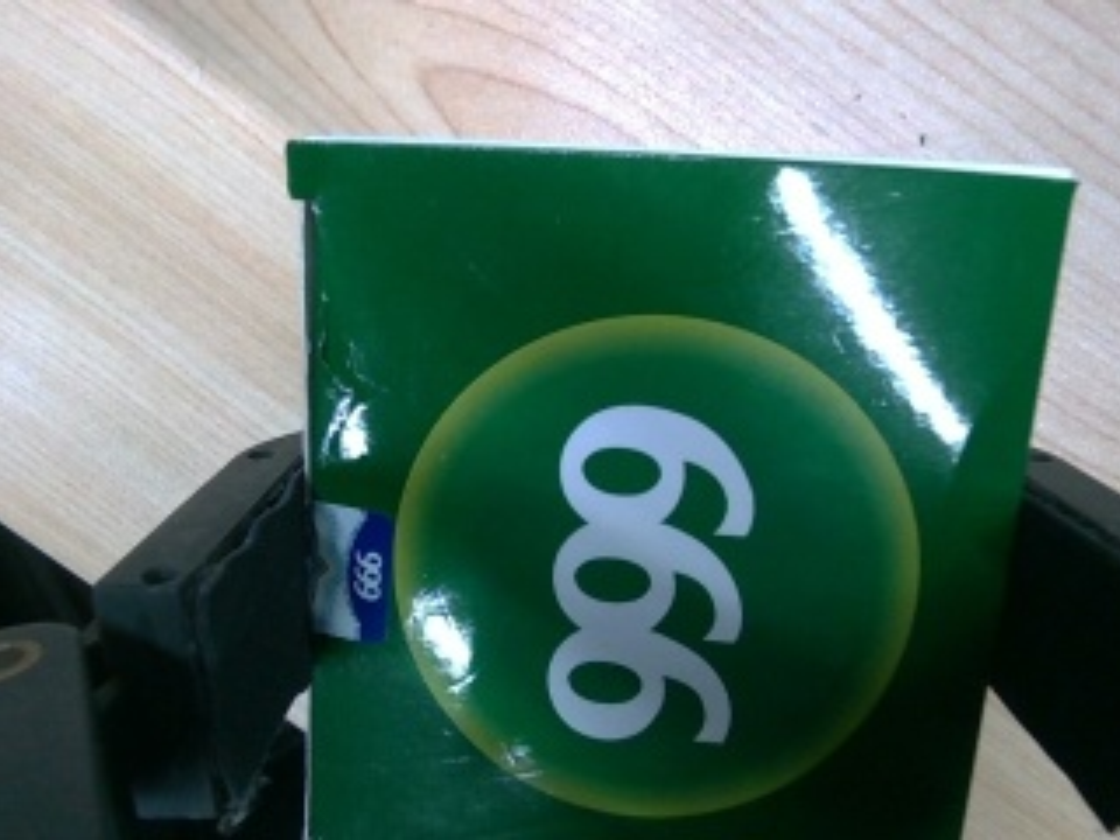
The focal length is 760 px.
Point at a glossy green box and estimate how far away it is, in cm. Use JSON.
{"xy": [677, 358], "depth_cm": 7.4}
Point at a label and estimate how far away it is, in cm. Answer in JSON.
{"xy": [656, 526], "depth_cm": 7.7}
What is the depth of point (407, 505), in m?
0.079
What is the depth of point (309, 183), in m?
0.073
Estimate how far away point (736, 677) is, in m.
0.079
